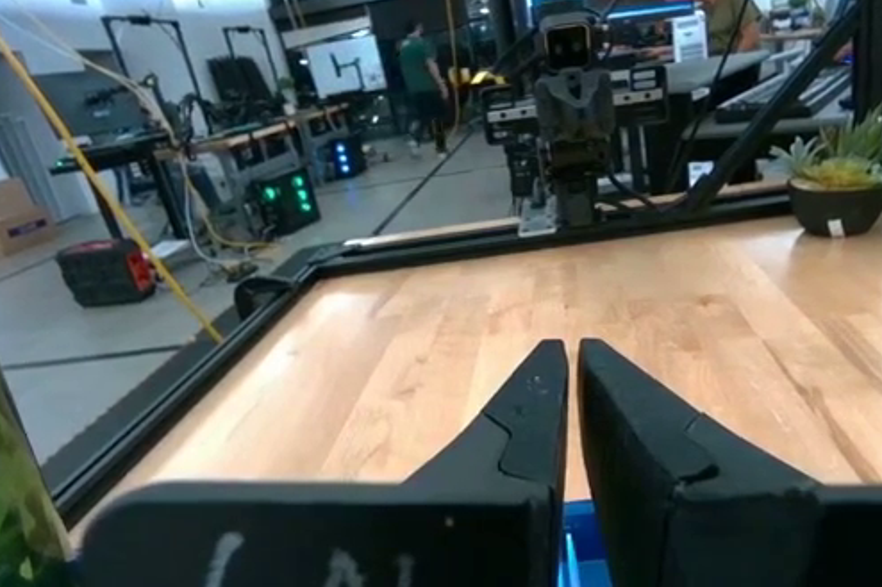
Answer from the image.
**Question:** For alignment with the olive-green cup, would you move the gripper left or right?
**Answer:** left

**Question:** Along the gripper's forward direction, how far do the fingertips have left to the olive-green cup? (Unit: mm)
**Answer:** 92 millimetres

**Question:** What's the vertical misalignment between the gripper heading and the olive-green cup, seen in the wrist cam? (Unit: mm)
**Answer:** down by 140 millimetres

